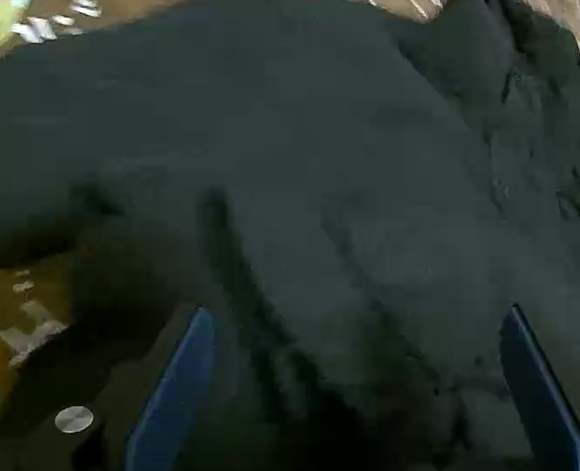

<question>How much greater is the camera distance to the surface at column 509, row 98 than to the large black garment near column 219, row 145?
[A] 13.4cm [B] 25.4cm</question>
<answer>[A]</answer>
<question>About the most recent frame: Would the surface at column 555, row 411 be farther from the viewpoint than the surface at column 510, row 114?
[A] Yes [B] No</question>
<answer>[B]</answer>
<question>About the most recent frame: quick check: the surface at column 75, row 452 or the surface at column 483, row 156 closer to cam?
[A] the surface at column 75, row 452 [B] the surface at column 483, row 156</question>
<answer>[A]</answer>
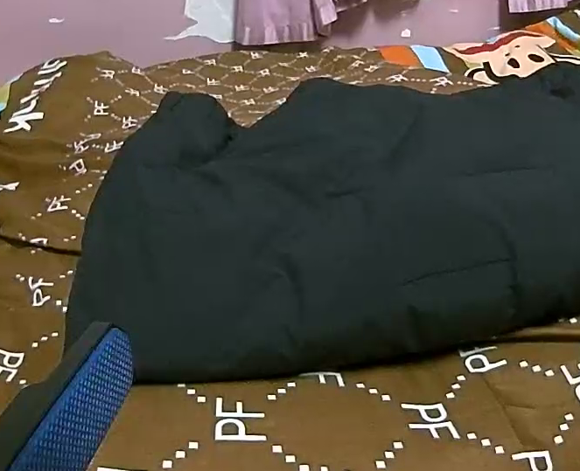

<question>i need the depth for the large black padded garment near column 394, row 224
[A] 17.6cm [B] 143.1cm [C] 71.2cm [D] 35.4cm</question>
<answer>[D]</answer>
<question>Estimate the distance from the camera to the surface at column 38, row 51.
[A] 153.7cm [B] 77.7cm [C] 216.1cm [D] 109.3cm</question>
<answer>[D]</answer>
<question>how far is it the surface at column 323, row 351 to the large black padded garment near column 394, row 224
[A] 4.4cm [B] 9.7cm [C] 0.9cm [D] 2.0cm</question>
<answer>[B]</answer>
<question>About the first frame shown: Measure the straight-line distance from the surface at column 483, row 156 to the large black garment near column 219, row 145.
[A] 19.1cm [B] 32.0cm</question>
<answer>[A]</answer>
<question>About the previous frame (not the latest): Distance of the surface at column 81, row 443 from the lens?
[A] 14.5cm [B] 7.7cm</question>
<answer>[B]</answer>
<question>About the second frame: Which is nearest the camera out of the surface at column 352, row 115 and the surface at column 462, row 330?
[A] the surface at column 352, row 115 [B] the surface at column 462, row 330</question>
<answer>[B]</answer>
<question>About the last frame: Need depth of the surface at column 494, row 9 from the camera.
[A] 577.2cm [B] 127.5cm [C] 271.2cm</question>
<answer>[B]</answer>
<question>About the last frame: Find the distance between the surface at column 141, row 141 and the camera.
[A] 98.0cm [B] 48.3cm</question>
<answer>[B]</answer>
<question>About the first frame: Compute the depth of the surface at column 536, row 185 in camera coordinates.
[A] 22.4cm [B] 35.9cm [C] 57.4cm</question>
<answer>[B]</answer>
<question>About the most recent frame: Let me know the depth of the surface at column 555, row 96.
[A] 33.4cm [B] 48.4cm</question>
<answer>[B]</answer>
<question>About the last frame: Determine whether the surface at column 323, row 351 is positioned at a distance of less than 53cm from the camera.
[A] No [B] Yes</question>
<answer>[B]</answer>
